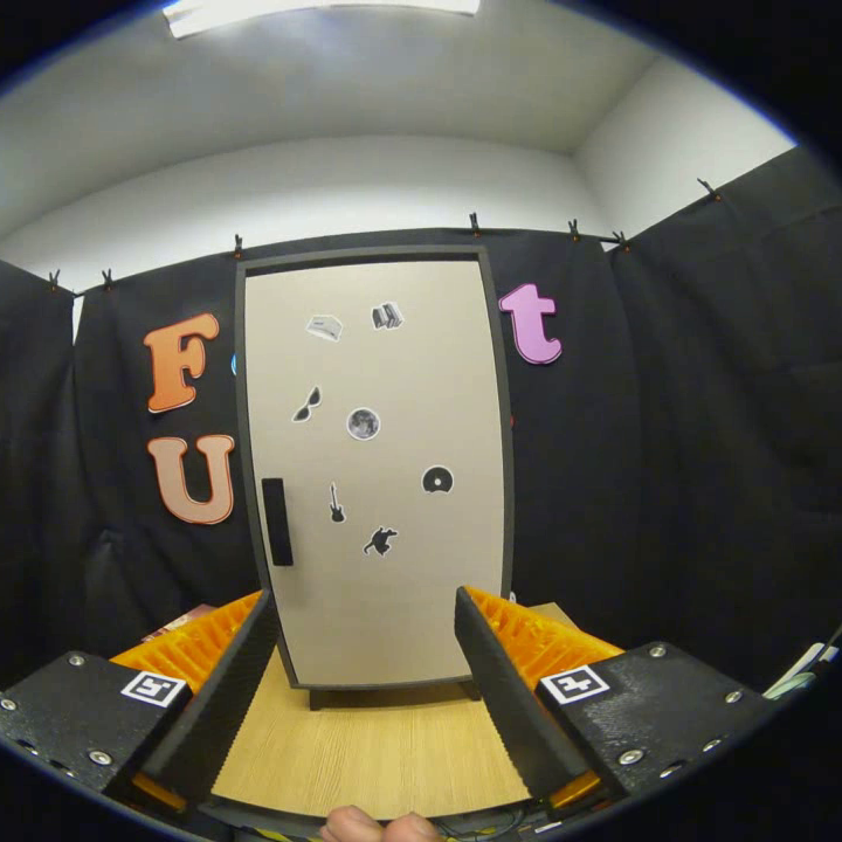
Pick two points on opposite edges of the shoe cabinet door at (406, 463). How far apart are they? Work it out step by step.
Real size ≈ 38.1 cm
Edges: (244, 477), (512, 454)
Size in pixels = sqrt((512 - 244)^2 + (477 - 454)^2) = 269 px
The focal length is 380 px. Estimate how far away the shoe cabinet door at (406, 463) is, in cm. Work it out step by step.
Depth = focal length * real size / size in pixels = 380 * 38.1 / 269 = 53.8 cm
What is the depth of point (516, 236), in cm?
106.5
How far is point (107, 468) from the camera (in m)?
1.07
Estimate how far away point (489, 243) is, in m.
1.07
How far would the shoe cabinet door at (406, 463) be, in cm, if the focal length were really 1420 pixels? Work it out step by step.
Depth = focal length * real size / size in pixels = 1420 * 38.1 / 269 = 201.1 cm
